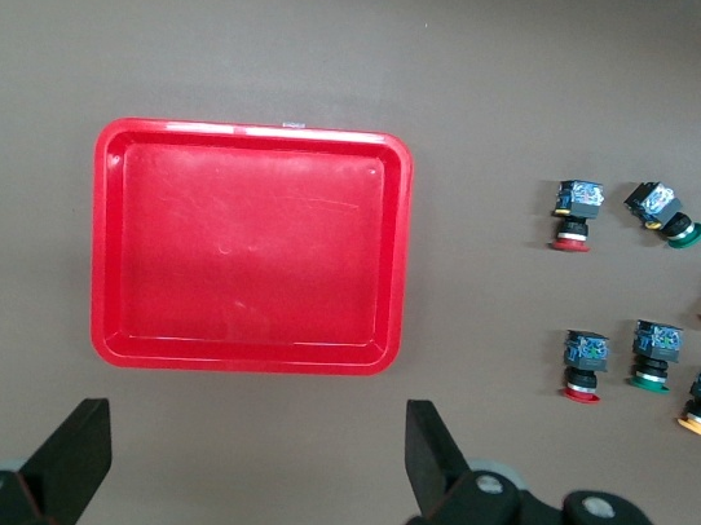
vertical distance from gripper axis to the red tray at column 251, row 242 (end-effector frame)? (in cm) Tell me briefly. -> It's 0.5 cm up.
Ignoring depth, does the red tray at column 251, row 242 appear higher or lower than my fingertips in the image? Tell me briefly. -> In the image, the red tray at column 251, row 242 appears higher than the fingertips.
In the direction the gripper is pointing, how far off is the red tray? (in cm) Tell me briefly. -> Estimated 39.5 cm.
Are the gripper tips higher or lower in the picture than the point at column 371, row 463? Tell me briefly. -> The gripper tips are higher in the picture.
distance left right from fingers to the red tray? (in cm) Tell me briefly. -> 3.4 cm left or so.
